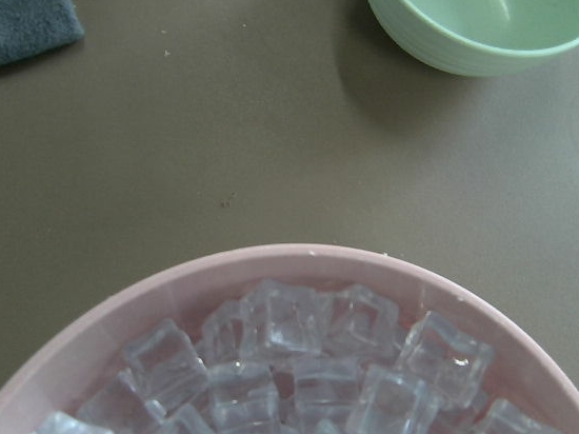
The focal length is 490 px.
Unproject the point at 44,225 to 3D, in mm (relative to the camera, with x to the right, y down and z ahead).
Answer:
(-117, 4, 232)

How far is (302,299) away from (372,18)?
0.184m

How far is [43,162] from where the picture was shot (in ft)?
0.782

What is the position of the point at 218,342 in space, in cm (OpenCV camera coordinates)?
(-2.6, 4.6, 17.8)

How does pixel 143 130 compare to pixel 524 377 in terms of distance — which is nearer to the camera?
pixel 524 377

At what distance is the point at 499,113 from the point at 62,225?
0.798ft

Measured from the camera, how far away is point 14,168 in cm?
23.6

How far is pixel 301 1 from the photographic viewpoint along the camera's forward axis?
0.920 feet

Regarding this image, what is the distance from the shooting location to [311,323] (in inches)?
7.02

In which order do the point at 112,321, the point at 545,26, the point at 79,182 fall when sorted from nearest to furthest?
the point at 112,321, the point at 79,182, the point at 545,26

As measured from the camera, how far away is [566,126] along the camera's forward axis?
0.285 metres

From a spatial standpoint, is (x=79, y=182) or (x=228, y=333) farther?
(x=79, y=182)

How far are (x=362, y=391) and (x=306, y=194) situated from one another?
0.368 feet

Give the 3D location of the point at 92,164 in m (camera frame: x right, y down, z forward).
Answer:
(-0.099, -0.026, 0.242)

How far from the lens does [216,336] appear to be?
0.179 metres

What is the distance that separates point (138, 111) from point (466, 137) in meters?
0.180

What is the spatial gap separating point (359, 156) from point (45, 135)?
16.1 centimetres

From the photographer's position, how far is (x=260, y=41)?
0.271 metres

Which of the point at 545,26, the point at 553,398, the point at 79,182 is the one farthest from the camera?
the point at 545,26

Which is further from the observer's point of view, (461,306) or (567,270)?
(567,270)

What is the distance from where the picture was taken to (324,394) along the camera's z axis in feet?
0.561

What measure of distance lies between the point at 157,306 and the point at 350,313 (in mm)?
72

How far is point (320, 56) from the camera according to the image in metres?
0.274
